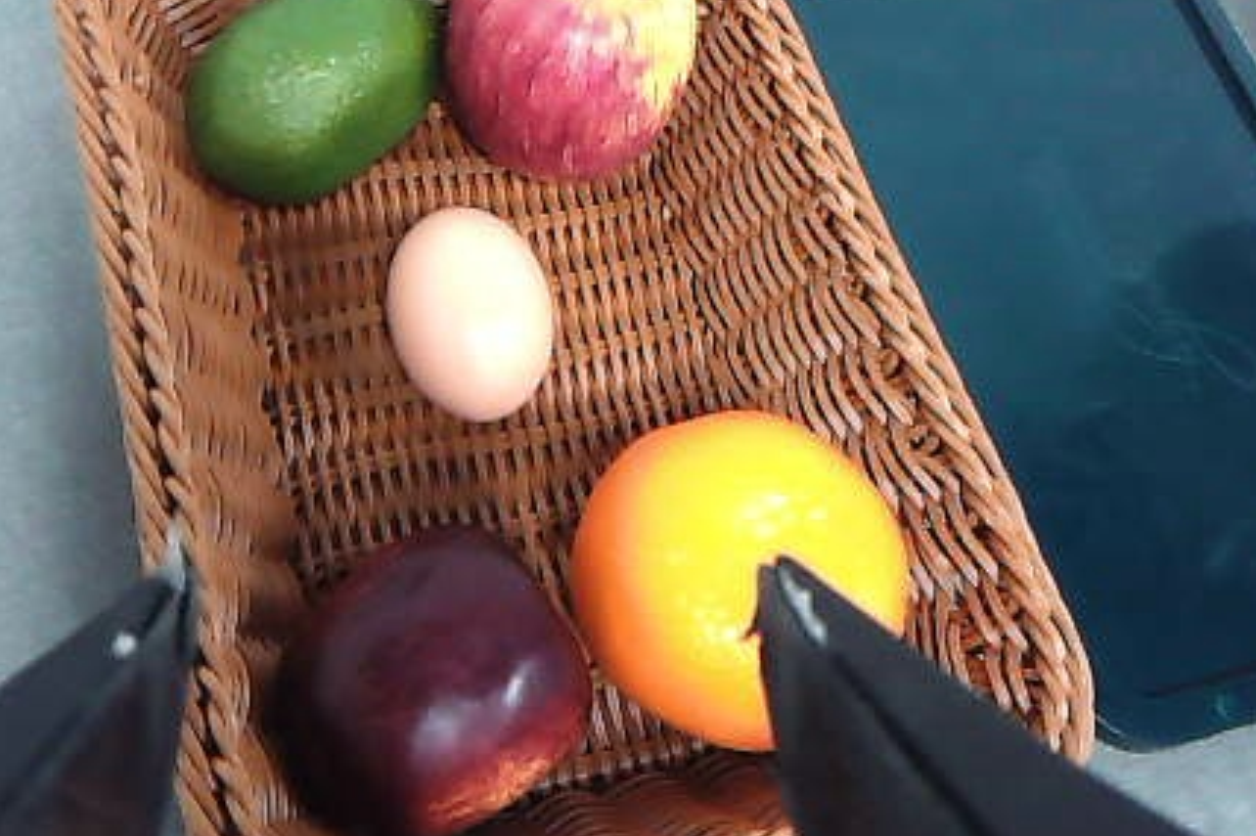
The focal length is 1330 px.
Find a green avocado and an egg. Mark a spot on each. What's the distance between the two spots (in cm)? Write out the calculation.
Green avocado: pixel (312, 77), depth ≈ 35.2 cm
Egg: pixel (473, 312), depth ≈ 34.1 cm
Difference across the image ≈ 7.5 cm
Depth difference = 35.2 − 34.1 = 1.1 cm
Total distance = √(difference across the image² + depth difference²) = √(7.5² + 1.1²) = 7.6 cm
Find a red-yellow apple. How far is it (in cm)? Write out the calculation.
Position in the image: (573, 39)
Edge pixels: (444, 27), (695, 58)
Apparent size = √((695 − 444)² + (58 − 27)²) = 253 px
True size ≈ 6.9 cm
Distance = focal length × true size / apparent size = 1330 × 6.9 / 253 = 36.3 cm
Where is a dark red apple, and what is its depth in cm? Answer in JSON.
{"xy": [429, 682], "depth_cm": 27.5}
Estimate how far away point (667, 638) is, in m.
0.294
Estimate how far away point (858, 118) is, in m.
0.443
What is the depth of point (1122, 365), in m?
0.410
